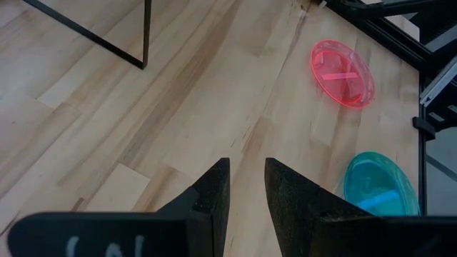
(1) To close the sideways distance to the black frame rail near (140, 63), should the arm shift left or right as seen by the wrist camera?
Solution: left
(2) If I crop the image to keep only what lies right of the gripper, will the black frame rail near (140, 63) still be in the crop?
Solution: no
